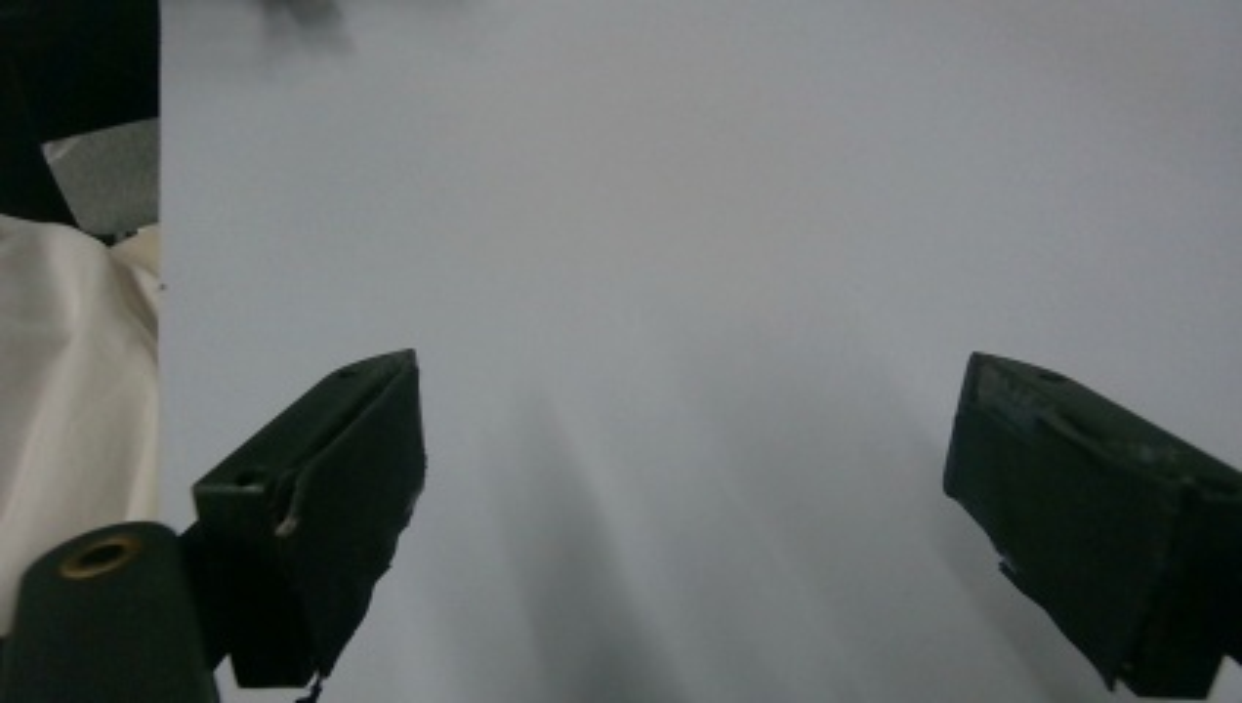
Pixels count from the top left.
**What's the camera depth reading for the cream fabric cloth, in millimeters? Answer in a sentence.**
The cream fabric cloth lies at roughly 244mm from the camera.

